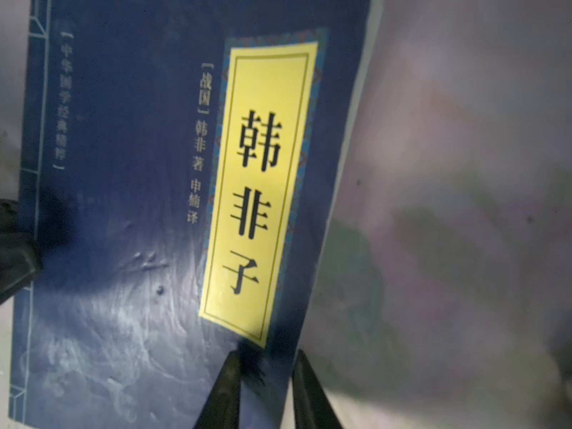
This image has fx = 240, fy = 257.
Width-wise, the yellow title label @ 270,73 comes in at 2.7 cm.
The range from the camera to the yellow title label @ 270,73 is 7.5 cm.
